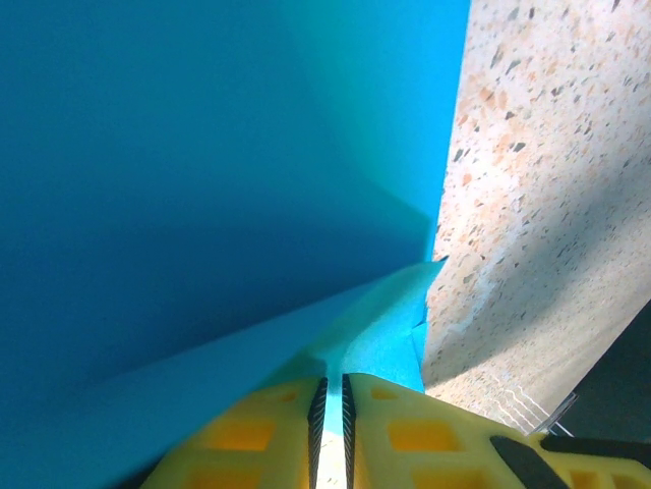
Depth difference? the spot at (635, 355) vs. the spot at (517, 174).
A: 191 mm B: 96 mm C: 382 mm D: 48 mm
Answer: C: 382 mm
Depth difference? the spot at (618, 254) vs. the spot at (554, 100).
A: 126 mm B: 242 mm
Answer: A: 126 mm
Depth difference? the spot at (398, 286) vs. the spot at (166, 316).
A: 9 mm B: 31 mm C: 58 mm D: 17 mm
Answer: B: 31 mm
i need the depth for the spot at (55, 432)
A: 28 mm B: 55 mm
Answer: B: 55 mm
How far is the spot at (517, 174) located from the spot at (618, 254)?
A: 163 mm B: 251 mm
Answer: A: 163 mm
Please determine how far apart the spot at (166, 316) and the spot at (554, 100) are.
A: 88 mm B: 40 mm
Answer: A: 88 mm
